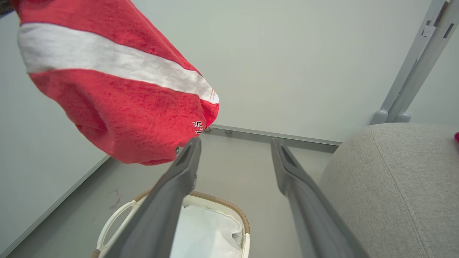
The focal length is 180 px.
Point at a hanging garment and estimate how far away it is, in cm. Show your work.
Position in the image: (118, 100)
Endpoints: (62, 108), (151, 22)
Size in pixels = √((151 - 62)² + (108 - 22)²) = 124 px
Physical size ≈ 10.8 cm
Distance = focal length × physical size / size in pixels = 180 × 10.8 / 124 = 15.7 cm
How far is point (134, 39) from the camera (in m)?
0.158
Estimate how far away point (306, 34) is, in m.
0.494
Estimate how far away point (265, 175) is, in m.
0.644
